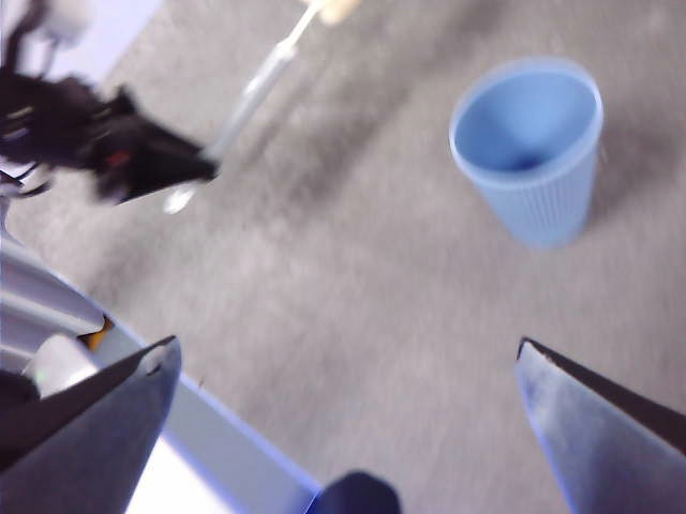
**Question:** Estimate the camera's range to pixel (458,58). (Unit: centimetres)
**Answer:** Roughly 46.9 centimetres from the viewpoint.

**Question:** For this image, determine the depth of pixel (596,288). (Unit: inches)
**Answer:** Its depth is about 12.8 inches.

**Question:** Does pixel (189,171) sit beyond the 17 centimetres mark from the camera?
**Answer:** Yep

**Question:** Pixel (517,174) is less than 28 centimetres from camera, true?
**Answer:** Nope

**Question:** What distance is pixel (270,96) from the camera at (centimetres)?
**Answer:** Looks like 57.8 centimetres.

